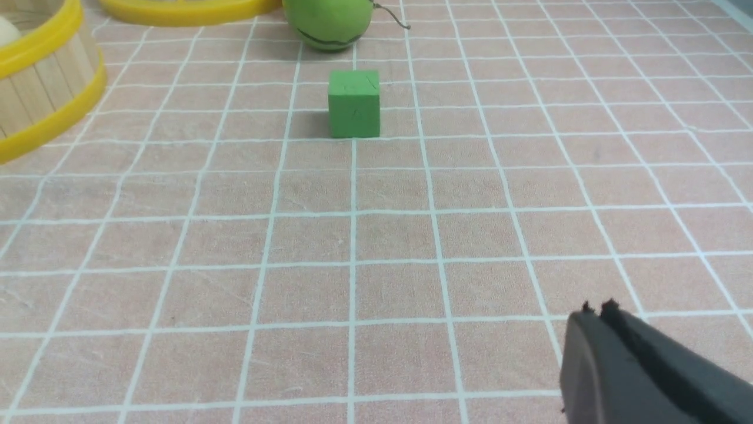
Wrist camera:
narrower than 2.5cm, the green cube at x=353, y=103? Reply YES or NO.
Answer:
NO
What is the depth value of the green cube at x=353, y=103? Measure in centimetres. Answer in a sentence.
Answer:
Measured from the camera, the green cube at x=353, y=103 is 37cm away.
